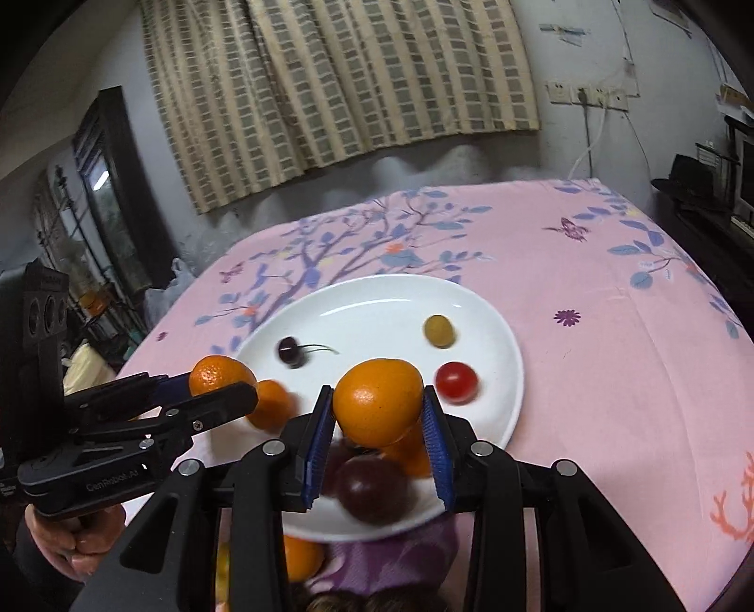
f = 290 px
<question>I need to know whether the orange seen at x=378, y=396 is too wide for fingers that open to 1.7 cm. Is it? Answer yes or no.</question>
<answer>Yes.</answer>
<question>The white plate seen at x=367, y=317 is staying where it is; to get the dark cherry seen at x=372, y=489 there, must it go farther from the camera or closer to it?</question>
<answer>farther</answer>
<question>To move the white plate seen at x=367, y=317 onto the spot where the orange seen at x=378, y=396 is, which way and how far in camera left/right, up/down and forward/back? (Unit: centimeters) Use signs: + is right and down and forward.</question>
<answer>(1.1, 3.1, -19.2)</answer>
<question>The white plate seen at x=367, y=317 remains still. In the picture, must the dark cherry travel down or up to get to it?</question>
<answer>up</answer>
